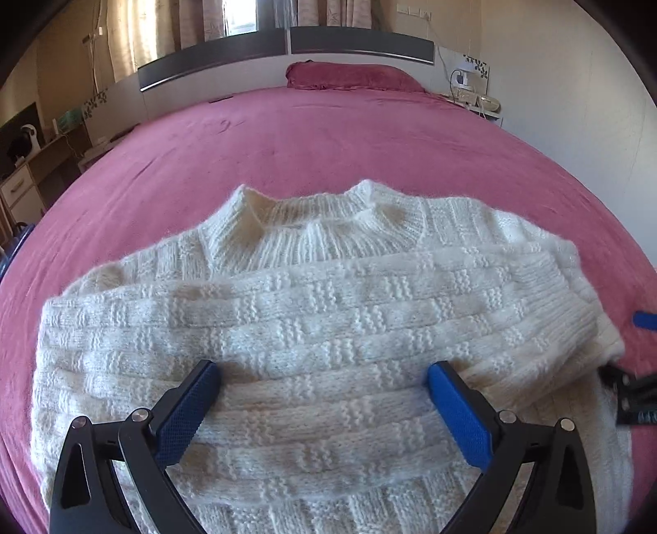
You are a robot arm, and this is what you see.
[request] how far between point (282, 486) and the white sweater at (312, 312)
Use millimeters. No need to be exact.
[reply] 81 millimeters
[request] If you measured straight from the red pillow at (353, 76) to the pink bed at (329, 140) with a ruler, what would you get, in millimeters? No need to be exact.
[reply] 977 millimeters
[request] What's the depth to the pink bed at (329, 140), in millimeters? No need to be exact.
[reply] 329 millimeters
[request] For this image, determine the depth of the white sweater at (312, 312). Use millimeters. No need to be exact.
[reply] 119 millimeters
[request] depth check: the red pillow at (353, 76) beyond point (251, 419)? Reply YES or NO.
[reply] YES
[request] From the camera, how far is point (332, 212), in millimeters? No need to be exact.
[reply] 192 millimeters
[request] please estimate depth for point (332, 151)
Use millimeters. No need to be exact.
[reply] 296 millimeters
